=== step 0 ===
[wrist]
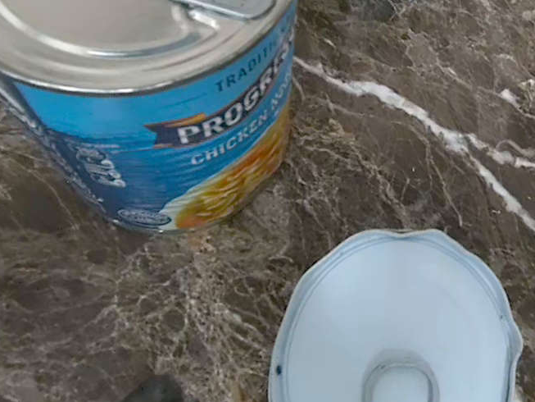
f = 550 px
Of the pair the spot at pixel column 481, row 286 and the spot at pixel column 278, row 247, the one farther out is the spot at pixel column 278, row 247.
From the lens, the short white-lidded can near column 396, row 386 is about 166 mm away.
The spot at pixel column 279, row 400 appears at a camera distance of 167 mm.
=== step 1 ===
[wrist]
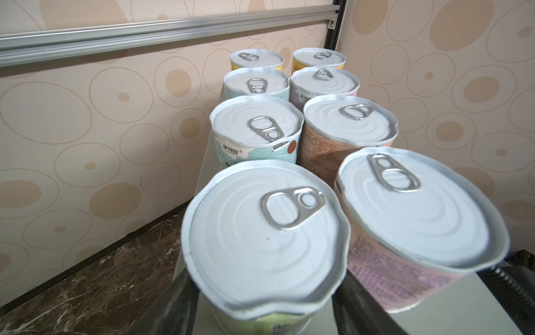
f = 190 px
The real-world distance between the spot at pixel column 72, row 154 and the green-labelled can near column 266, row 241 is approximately 482 mm.
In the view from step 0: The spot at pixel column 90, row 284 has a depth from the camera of 237 mm.
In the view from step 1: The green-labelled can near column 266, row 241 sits 78 mm from the camera.
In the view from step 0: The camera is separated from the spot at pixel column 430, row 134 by 252 mm.
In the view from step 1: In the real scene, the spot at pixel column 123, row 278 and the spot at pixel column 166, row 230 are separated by 128 mm, point to point.
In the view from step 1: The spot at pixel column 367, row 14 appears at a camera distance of 572 mm.
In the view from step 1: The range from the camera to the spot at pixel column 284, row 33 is 546 mm.
